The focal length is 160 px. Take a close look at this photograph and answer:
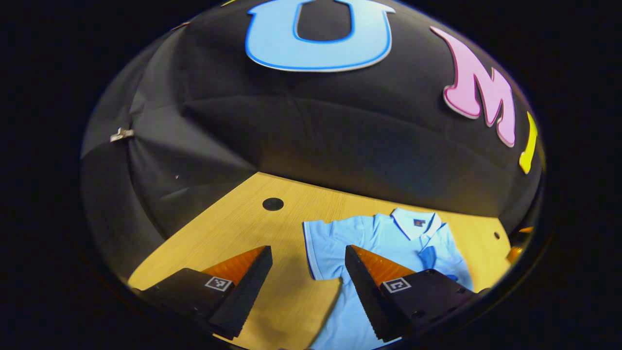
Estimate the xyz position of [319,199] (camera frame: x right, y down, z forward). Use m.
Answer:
(0.025, 0.060, 0.390)

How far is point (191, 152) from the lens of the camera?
1.217 ft

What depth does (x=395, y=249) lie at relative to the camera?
0.245m

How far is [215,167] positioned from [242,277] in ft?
1.459

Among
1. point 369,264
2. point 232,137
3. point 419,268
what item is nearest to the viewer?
point 369,264

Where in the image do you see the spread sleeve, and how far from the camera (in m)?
(323, 243), 0.264 m

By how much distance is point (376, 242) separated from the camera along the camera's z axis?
267mm

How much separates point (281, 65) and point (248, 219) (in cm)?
35.4

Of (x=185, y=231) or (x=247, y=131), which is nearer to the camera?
(x=185, y=231)

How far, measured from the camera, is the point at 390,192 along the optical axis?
1.227 feet

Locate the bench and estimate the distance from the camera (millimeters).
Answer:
[233,228], 267 millimeters

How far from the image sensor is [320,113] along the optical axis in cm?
27.7

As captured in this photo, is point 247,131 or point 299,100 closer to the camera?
point 299,100

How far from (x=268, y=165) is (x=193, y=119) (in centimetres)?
29.3

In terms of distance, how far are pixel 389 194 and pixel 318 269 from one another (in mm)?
289

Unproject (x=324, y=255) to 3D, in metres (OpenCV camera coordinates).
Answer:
(0.025, 0.151, 0.238)

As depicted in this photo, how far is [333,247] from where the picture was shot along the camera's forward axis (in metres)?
0.255

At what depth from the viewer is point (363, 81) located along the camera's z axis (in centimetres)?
20.9

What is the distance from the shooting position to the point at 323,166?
0.377 metres
